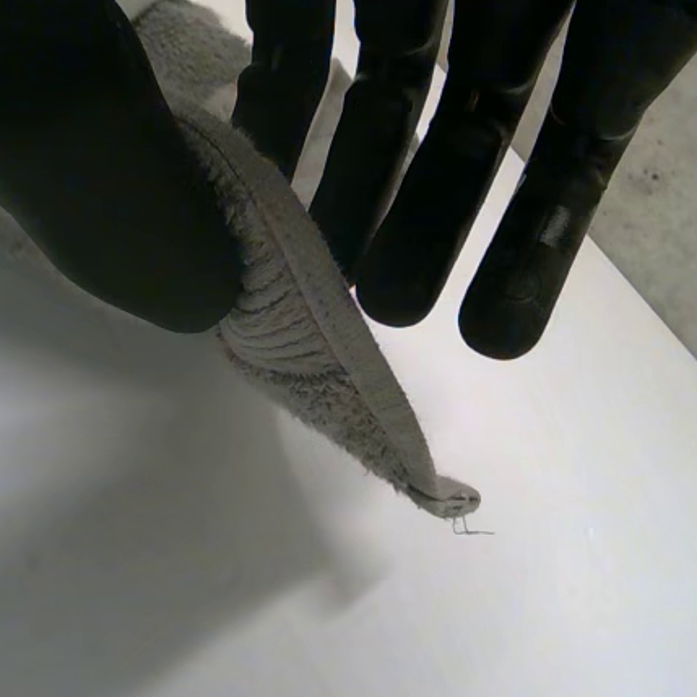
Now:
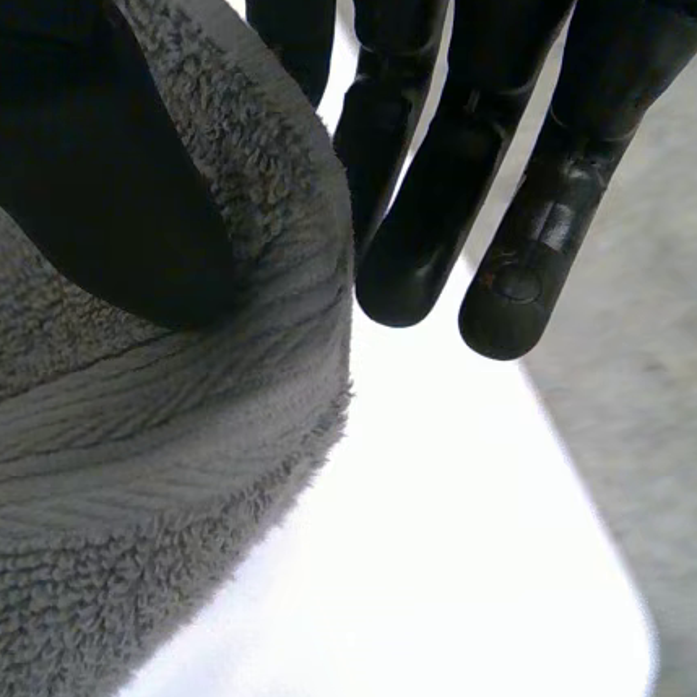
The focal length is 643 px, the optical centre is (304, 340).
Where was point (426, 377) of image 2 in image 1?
[620, 374]
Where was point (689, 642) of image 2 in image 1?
out of view
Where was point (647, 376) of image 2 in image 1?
out of view
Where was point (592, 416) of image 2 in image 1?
out of view
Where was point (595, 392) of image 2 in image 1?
out of view
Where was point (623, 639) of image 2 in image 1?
out of view
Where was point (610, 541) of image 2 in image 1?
out of view
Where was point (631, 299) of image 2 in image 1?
out of view
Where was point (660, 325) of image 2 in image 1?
out of view
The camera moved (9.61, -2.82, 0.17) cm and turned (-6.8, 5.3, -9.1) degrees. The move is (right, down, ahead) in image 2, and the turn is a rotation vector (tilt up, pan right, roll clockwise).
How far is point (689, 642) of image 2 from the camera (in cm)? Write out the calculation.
In image 1: out of view, so can't triangulate
Depth by eye ≈ 58.3 cm
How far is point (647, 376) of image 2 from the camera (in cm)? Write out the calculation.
In image 1: out of view, so can't triangulate
Depth by eye ≈ 55.9 cm
